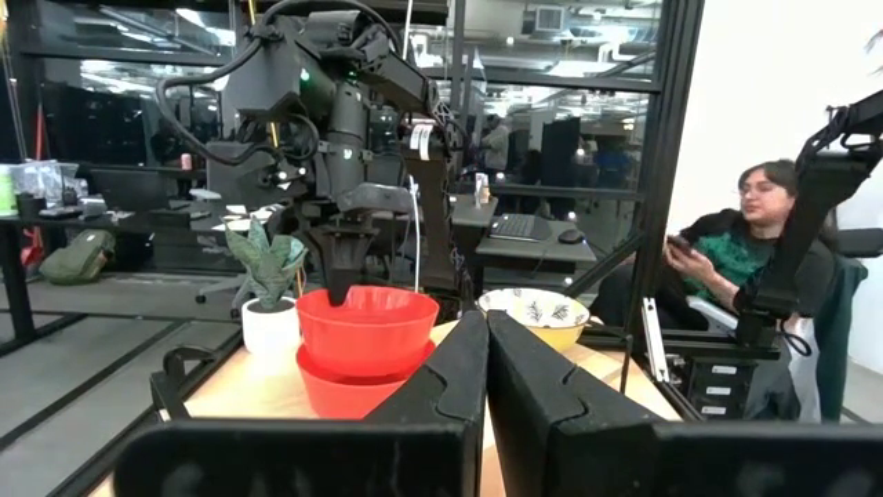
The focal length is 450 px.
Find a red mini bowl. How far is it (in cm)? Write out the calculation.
Position in the image: (366, 337)
Endpoints: (302, 331), (429, 331)
Size in the image = 429 - 302 = 127 px
Real size ~ 10.3 cm
Depth = focal length * real size / size in the image = 450 * 10.3 / 127 = 36.5 cm
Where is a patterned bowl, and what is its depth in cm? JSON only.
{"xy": [547, 311], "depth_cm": 53.4}
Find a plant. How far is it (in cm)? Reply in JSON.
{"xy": [271, 261], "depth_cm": 78.9}
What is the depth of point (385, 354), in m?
0.34
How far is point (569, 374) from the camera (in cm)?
7.0
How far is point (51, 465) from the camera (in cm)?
182.7
